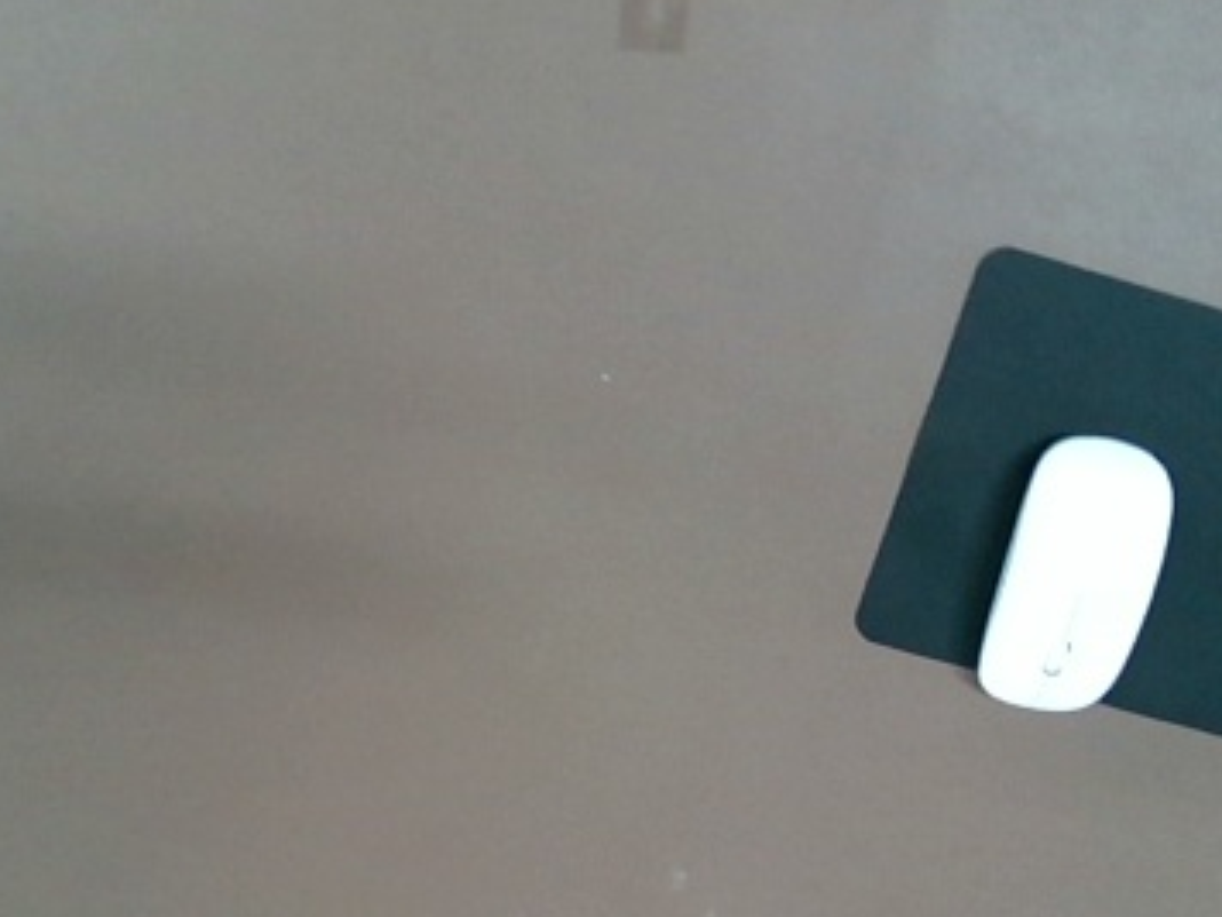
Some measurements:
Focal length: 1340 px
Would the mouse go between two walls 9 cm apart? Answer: yes
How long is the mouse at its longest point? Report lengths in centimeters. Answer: That's around 10.9 cm.
